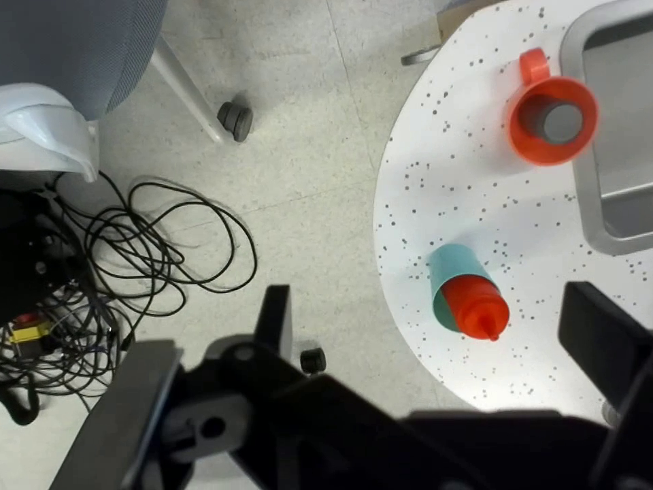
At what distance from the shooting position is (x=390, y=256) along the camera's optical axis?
408mm

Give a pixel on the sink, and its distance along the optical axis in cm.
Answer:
(592, 203), 36.9 cm

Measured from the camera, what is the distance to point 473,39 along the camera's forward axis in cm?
33.9

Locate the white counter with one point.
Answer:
(427,194)

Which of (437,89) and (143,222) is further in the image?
(143,222)

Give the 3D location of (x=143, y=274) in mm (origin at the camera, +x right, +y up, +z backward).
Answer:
(-397, -64, -1099)

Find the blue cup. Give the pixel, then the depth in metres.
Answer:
[450, 260], 0.366 metres

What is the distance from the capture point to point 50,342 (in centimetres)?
114.2

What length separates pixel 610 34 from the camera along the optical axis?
0.35m

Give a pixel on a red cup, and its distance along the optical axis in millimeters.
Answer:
[549,154], 326 millimeters

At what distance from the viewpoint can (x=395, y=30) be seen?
858 mm

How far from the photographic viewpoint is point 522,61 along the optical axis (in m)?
0.32

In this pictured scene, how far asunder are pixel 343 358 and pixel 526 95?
899 mm

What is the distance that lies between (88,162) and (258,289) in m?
0.66

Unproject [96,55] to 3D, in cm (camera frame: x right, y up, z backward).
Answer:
(-22.3, 18.4, -49.4)

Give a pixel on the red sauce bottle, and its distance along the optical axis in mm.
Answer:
[477,305], 313 mm

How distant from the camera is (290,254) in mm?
1045

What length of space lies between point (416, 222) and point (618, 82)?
20.1 centimetres

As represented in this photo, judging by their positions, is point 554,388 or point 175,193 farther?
point 175,193

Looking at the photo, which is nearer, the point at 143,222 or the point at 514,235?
the point at 514,235

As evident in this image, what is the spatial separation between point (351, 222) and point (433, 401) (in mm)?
486

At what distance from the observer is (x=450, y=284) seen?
33.6cm
